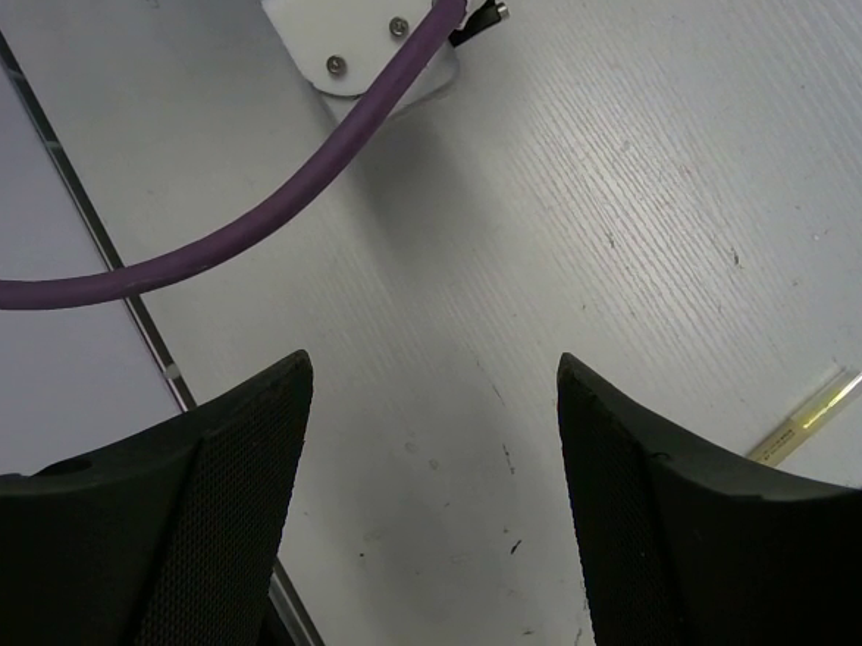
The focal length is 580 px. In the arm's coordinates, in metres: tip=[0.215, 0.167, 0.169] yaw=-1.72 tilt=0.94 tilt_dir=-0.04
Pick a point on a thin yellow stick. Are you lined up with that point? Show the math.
Thin yellow stick: pixel (808, 417)
Going straight down, the gripper lands at: (490, 345)
Offset right in the picture ≈ 0.156 m
Offset up in the picture ≈ -0.033 m
Picture right, in the arm's axes = (cos(yaw), sin(yaw)) = (cos(-1.72), sin(-1.72)) = (-0.149, -0.989)
Picture up, in the arm's axes = (-sin(yaw), cos(yaw)) = (0.989, -0.149)
Move = offset right * picture right + offset up * picture up = 0.156 * (-0.149, -0.989) + (-0.033) * (0.989, -0.149) = (-0.056, -0.149) m
Target = tip + move = (0.215, 0.167) + (-0.056, -0.149) = (0.159, 0.018) m
Length of the move = sqrt((-0.056)^2 + (-0.149)^2) = 0.159 m
Lined up (within 0.02 m)? 0.159 >= 0.02, so no
